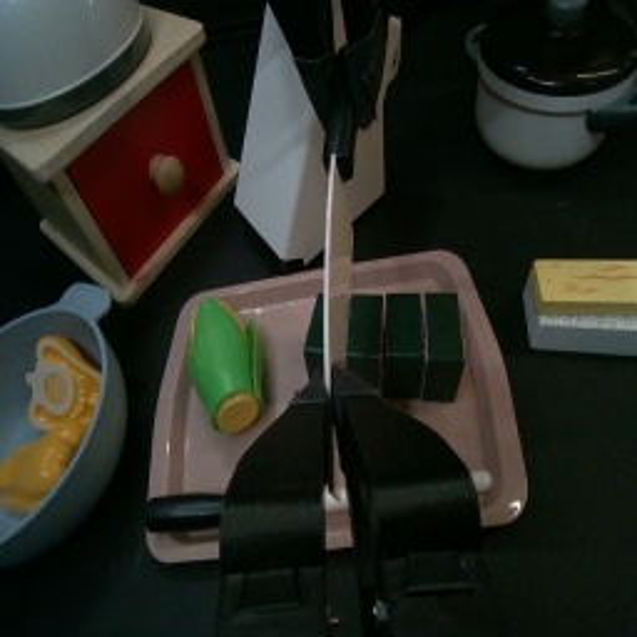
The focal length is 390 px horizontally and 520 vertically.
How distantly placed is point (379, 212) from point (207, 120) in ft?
0.488

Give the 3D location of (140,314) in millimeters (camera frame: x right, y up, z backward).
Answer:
(-137, 4, -296)

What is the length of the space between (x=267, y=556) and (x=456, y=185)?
0.955ft

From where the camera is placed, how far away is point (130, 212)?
0.933ft

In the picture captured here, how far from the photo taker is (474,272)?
0.879 feet

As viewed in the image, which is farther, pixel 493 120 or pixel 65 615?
pixel 493 120

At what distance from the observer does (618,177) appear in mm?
289

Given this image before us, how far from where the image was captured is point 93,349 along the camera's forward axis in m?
0.249

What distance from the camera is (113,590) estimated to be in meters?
0.207

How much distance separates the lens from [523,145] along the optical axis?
0.285 meters

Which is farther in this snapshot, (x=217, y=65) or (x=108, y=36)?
(x=217, y=65)

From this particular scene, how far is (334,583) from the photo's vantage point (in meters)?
0.194

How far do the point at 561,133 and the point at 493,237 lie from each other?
0.226 ft

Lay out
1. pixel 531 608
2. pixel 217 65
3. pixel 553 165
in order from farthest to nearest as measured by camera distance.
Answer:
pixel 217 65
pixel 553 165
pixel 531 608

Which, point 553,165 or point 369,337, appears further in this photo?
point 553,165

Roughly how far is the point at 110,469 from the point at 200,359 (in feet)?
0.223

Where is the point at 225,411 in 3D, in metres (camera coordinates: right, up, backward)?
(-0.054, -0.038, -0.221)

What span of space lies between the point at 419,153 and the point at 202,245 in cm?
19.3

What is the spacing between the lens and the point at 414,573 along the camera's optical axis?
0.071m

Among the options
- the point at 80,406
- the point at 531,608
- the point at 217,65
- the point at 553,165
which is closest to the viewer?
the point at 531,608

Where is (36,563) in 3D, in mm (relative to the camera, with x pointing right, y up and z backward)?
(-161, -103, -219)

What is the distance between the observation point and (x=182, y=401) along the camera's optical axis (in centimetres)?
25.2

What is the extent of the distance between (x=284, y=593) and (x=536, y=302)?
0.209m
